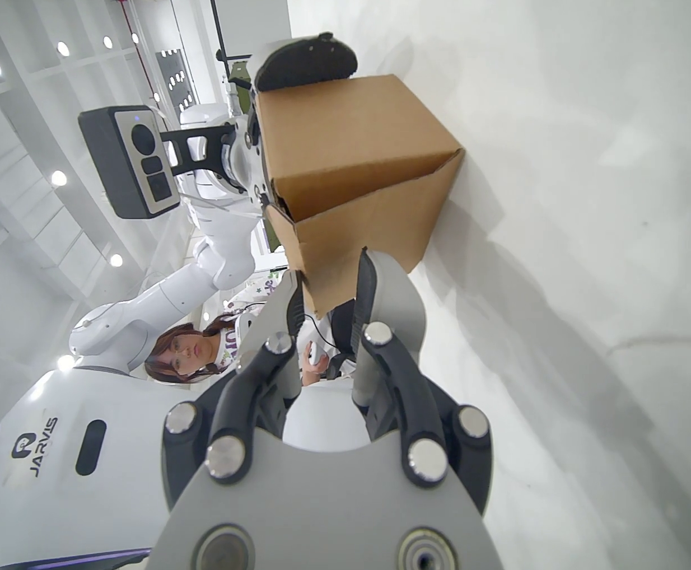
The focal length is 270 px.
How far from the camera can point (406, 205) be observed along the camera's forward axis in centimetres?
11.7

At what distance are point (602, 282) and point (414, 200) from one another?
7.3cm

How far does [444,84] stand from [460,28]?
0.82 inches

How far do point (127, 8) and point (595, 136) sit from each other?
8.034 m

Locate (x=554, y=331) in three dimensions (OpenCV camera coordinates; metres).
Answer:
(0.068, 0.015, 0.086)

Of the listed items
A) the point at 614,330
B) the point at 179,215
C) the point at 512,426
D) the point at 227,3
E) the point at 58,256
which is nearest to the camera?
the point at 614,330

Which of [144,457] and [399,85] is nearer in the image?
[399,85]

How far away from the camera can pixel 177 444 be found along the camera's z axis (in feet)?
0.209

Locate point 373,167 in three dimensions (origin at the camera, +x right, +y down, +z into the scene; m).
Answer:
(0.011, -0.047, 0.103)

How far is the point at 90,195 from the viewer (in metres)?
3.997

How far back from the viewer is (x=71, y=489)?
292mm

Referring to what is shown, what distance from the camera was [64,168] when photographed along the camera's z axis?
3.738 meters

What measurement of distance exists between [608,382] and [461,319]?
7.4 centimetres

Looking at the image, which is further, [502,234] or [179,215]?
[179,215]

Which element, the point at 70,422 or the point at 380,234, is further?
the point at 70,422

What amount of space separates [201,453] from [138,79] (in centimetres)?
780.7

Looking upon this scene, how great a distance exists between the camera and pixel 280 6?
110.9 cm

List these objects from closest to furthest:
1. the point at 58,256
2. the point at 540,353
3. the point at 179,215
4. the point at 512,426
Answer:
the point at 540,353 → the point at 512,426 → the point at 58,256 → the point at 179,215

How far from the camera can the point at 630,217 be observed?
0.185ft

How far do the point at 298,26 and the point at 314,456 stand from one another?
535mm

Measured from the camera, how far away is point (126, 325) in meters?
0.521

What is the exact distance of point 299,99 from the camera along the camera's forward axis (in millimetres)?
127

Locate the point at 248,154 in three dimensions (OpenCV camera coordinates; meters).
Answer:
(-0.077, -0.104, 0.205)
